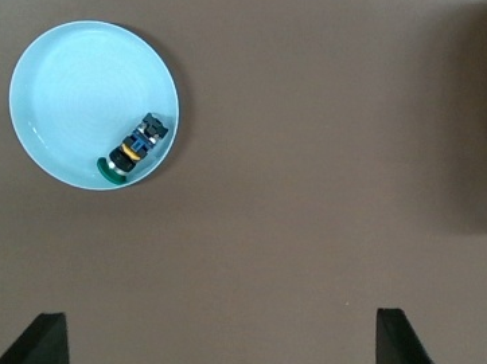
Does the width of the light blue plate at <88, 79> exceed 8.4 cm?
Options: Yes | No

Yes

